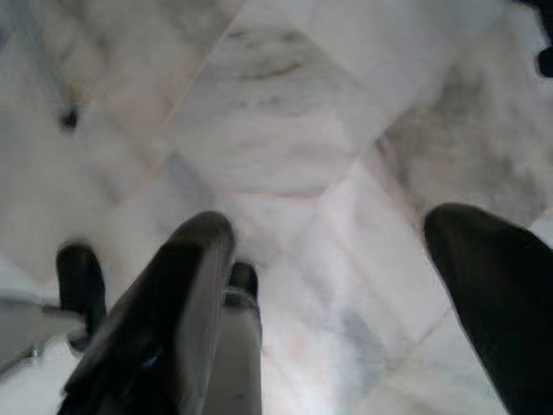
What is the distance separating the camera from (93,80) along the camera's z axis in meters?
0.623

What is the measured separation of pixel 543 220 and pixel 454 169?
0.188 metres

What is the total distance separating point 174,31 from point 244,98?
0.179m

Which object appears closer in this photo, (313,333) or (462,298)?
(462,298)

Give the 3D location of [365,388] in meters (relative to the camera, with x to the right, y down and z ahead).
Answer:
(0.159, 0.329, 0.620)

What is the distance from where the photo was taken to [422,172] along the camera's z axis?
633 millimetres

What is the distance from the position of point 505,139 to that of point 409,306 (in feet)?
1.156

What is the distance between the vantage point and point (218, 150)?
62.6cm

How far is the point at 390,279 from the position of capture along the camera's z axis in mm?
625

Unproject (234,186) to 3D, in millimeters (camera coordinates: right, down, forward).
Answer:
(-76, -32, 624)

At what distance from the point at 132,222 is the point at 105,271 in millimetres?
98

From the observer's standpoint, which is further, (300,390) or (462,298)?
(300,390)

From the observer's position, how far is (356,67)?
636 mm

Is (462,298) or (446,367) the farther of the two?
(446,367)

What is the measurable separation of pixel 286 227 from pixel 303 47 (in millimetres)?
329

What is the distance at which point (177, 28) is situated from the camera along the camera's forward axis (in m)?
0.632

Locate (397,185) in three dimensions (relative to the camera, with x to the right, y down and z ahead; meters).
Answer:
(0.219, -0.034, 0.631)

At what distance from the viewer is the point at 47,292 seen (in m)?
0.614

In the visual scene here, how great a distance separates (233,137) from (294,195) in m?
0.150

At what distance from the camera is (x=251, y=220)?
24.51 inches

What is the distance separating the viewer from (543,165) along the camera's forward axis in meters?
0.638
